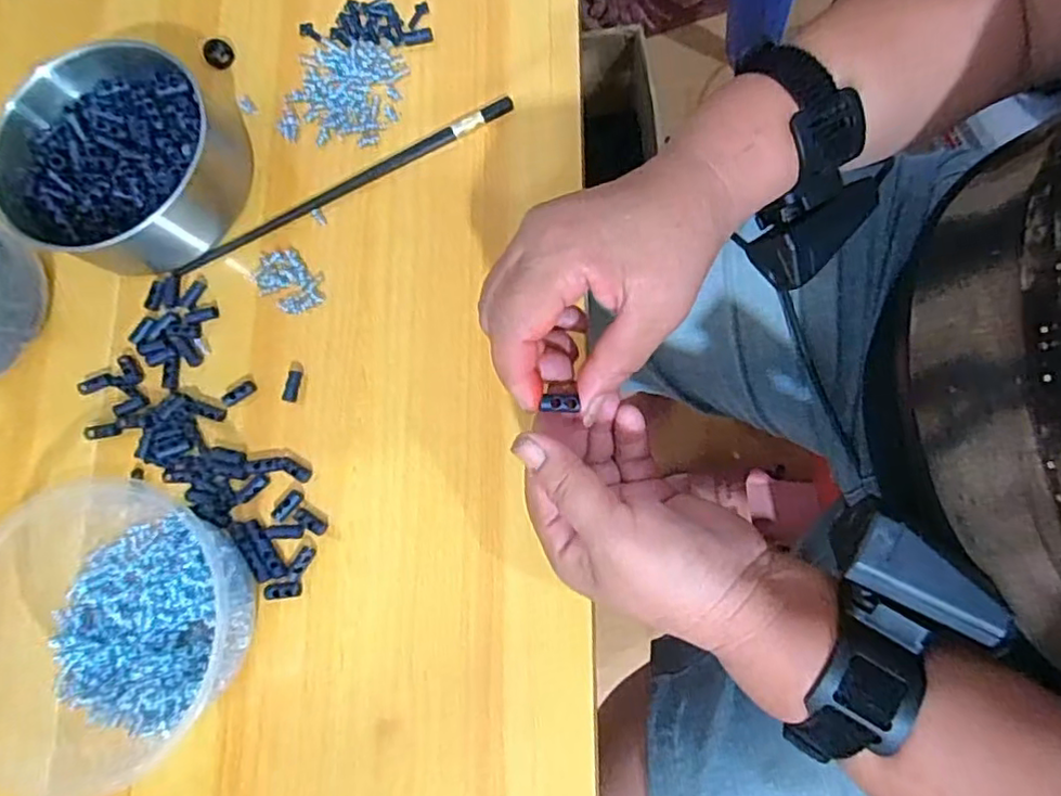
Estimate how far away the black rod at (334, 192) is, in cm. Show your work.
Opposite edges: (179, 275), (512, 101)
Physical size ≈ 23.2 cm
Size in the image = √((512 - 179)² + (275 - 101)²) = 376 px
Focal length ≈ 660 px
Distance = focal length · physical size / size in the image = 660 · 23.2 / 376 = 40.7 cm
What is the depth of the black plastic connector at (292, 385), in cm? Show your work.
Opposite edges: (298, 363), (288, 402)
Physical size ≈ 2.4 cm
Size in the image = √((298 - 288)² + (402 - 363)²) = 40 px
Distance = focal length · physical size / size in the image = 660 · 2.4 / 40 = 39.6 cm
